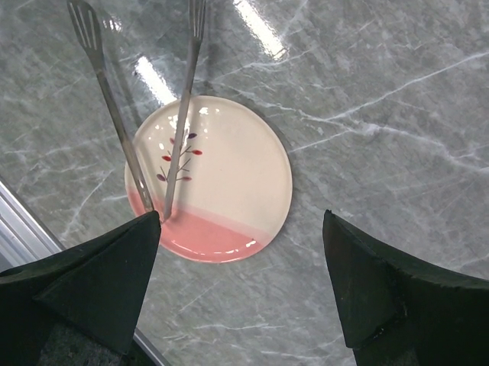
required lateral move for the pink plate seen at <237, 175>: Left
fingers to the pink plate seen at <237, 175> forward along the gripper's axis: 156 mm
